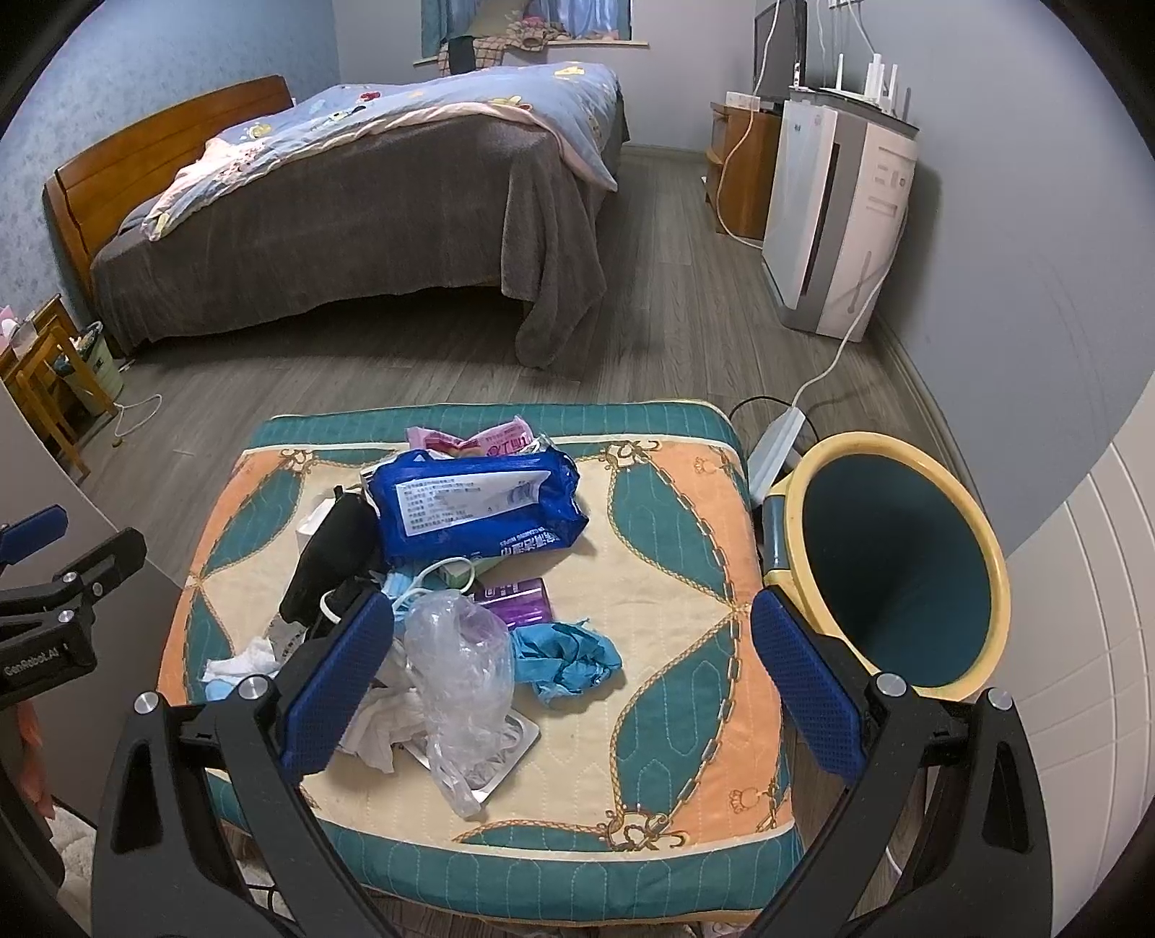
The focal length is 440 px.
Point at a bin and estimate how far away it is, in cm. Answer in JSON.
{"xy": [884, 552], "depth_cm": 40.9}
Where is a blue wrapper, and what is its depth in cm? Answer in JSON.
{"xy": [487, 506], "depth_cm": 30.2}
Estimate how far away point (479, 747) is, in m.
0.214
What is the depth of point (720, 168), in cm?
124.4
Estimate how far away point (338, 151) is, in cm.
62.3
